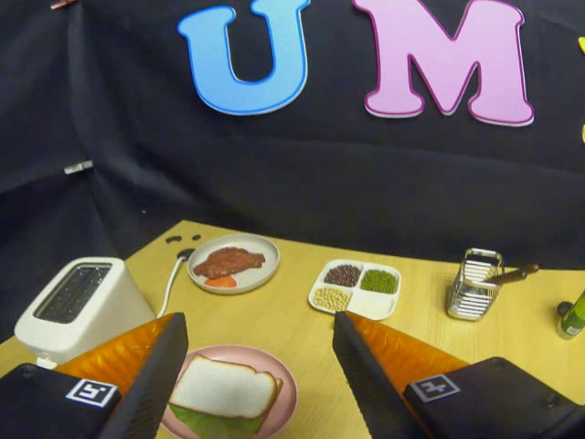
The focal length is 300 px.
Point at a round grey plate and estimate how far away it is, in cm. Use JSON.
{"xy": [248, 278], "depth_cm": 60.6}
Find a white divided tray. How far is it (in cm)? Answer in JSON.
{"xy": [378, 308], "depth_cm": 45.2}
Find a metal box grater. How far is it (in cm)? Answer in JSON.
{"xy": [473, 288], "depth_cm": 36.3}
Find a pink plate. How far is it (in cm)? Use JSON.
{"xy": [284, 401], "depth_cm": 30.9}
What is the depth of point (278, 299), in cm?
53.9
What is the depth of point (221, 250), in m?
0.691
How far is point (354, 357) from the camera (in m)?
0.109
